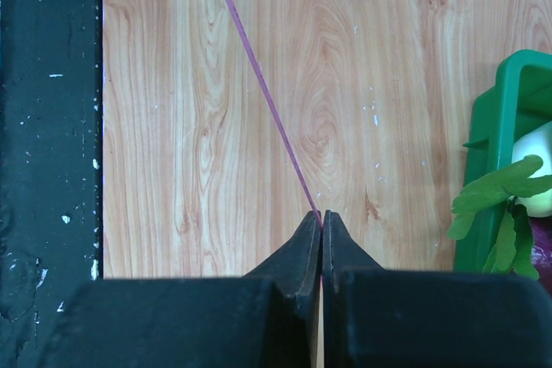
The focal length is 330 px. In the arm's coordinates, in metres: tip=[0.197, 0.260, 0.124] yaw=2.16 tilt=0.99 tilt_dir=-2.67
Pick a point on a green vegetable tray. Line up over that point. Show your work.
Green vegetable tray: at (540, 77)
Spot straight below the gripper: (289, 219)
Gap right in the picture: about 0.179 m
Gap up in the picture: about 0.104 m
Picture right, in the arm's axes = (cos(yaw), sin(yaw)) = (cos(2.16), sin(2.16)) = (-0.556, 0.831)
Picture up, in the arm's axes = (-sin(yaw), cos(yaw)) = (-0.831, -0.556)
Move = gap right * picture right + gap up * picture up = 0.179 * (-0.556, 0.831) + 0.104 * (-0.831, -0.556) = (-0.186, 0.091) m
Target = tip + move = (0.197, 0.260) + (-0.186, 0.091) = (0.011, 0.351) m
Distance to move = sqrt((-0.186)^2 + 0.091^2) = 0.207 m
Already lined up (within 0.02 m)? 0.207 >= 0.02, so no
